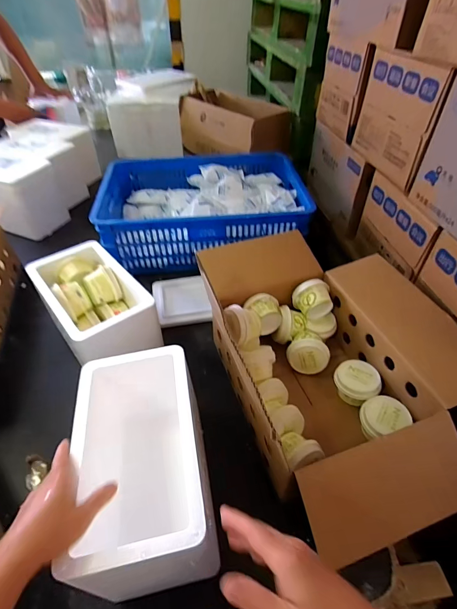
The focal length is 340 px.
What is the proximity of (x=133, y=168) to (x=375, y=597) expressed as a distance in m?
1.249

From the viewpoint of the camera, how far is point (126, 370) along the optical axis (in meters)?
0.545

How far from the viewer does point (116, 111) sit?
1458mm

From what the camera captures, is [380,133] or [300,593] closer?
[300,593]

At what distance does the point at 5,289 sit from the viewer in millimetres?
846

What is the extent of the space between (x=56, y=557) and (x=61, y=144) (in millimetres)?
1234

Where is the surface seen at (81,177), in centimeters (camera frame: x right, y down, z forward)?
(-53.9, -46.7, 123.2)

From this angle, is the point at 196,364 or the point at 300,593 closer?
the point at 300,593

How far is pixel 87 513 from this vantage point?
37.7 centimetres

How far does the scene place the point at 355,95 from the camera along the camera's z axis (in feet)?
2.901

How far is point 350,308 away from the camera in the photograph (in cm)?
71.1

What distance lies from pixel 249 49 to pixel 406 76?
1.345 metres

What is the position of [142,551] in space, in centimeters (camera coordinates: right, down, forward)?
(-9.0, 26.0, 35.3)

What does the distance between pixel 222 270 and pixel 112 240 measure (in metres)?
0.355

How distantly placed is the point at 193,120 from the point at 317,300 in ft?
3.403

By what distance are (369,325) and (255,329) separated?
0.735ft

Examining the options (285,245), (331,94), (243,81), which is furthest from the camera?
(243,81)

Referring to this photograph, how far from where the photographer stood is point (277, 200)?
98.5 cm

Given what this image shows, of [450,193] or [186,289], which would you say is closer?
[450,193]

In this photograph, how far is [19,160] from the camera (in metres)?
1.062

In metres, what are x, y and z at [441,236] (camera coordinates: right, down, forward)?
(0.417, -0.134, 0.659)

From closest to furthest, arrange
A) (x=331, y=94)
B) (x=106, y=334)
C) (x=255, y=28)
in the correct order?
1. (x=106, y=334)
2. (x=331, y=94)
3. (x=255, y=28)

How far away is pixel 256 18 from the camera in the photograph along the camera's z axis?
1.592 meters
